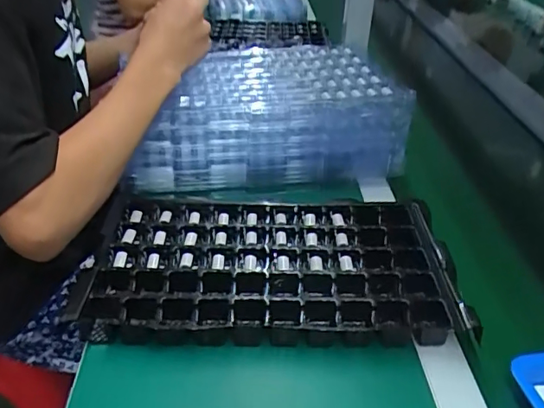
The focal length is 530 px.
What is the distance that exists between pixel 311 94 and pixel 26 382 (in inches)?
23.89

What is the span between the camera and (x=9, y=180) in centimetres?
44.9

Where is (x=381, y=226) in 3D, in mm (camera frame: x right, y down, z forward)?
(120, 25, 576)

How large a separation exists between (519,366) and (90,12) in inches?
47.18

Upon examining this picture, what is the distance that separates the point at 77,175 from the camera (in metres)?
0.502

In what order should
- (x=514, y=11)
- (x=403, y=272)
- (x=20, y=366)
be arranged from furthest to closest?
(x=514, y=11) → (x=20, y=366) → (x=403, y=272)

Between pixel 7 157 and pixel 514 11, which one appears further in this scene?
pixel 514 11

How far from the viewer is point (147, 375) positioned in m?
0.446

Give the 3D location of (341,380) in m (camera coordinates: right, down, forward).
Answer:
(0.058, 0.148, 0.441)

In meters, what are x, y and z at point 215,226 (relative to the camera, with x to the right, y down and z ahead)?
(-0.062, 0.024, 0.578)

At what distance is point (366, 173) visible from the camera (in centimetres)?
69.1

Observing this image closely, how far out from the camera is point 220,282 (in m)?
0.508

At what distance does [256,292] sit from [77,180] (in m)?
0.201

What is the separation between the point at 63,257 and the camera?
29.42 inches

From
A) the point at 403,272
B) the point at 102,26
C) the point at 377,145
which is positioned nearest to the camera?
the point at 403,272

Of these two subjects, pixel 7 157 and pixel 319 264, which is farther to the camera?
pixel 319 264

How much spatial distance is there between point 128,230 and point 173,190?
0.100 meters

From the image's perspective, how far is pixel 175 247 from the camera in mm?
543

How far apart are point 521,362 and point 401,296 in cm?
11.3

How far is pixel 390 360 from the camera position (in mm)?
461

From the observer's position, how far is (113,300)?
482mm

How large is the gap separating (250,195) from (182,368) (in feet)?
0.874

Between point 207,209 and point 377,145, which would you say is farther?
point 377,145
